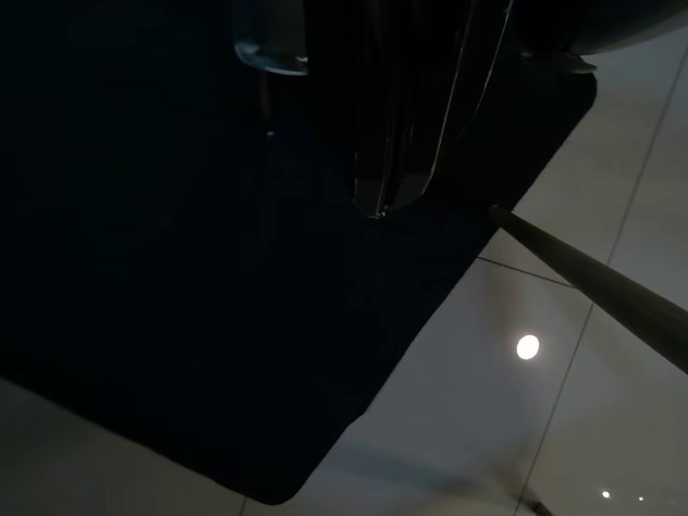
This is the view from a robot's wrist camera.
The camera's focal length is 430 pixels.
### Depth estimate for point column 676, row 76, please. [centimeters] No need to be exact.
Roughly 85 cm.

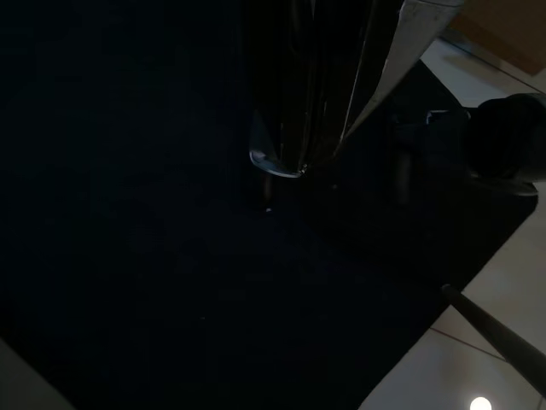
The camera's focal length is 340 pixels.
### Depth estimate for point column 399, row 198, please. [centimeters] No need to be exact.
Roughly 68 cm.

